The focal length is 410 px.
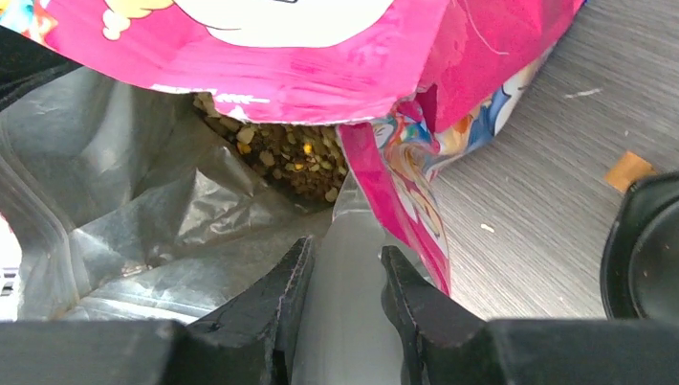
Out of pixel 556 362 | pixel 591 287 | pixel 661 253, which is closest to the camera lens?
pixel 556 362

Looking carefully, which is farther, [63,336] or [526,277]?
[526,277]

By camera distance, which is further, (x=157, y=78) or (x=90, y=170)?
(x=90, y=170)

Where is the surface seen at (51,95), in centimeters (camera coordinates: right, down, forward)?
(-10.1, -3.4, 15.0)

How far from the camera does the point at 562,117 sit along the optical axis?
294 mm

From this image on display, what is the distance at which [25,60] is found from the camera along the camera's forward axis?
0.422ft

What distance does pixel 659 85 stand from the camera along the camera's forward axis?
0.254 metres

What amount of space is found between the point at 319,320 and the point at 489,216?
0.246 meters

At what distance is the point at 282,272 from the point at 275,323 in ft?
0.108

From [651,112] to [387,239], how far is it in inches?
8.91

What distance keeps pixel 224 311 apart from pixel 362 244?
0.064 m

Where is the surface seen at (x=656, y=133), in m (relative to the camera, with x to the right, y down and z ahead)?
(0.202, -0.038, 0.252)

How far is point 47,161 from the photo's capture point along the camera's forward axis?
153mm

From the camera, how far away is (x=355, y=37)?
100mm

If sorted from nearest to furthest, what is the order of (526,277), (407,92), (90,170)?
(407,92) → (90,170) → (526,277)

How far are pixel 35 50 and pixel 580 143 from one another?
0.303m

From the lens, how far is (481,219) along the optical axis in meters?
0.329

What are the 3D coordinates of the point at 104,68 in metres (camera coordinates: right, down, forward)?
(-0.054, -0.029, 0.099)

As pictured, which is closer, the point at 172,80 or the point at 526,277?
the point at 172,80

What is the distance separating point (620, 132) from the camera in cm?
26.7

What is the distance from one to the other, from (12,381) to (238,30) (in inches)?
3.55

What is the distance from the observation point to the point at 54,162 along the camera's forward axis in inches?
6.10

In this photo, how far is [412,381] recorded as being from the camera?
7.2 cm
